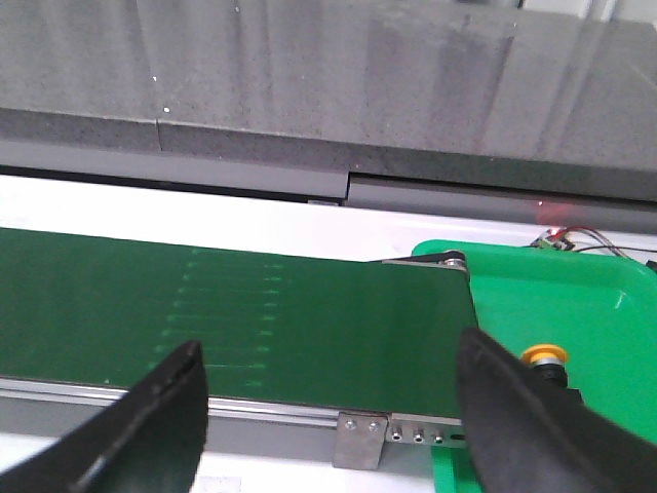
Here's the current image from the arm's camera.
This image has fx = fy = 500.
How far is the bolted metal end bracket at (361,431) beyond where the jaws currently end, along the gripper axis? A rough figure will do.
18 centimeters
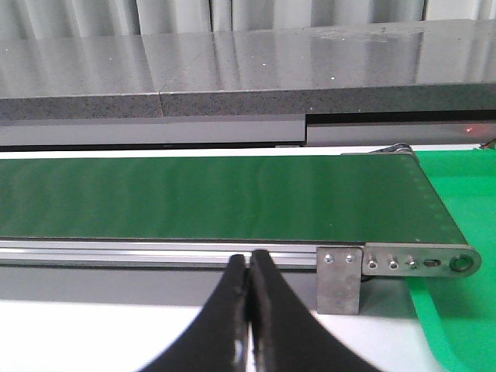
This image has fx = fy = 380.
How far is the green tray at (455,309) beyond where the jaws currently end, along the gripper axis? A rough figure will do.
16 centimeters
